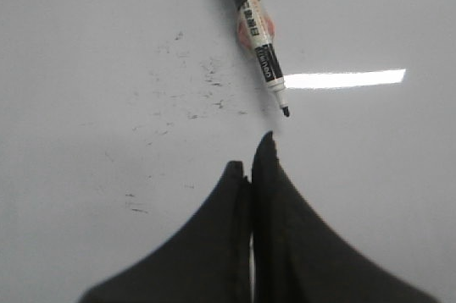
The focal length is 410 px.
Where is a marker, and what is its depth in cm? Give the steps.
Position in the image: (255, 24)
Opposite edges: (238, 36), (274, 27)
Apparent span = √((274 - 238)² + (36 - 27)²) = 37 px
Real span ≈ 2.9 cm
Depth = focal length × real span / apparent span = 410 × 2.9 / 37 = 32.1 cm
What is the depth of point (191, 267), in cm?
6.7
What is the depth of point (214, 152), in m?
0.335
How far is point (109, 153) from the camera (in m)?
0.334
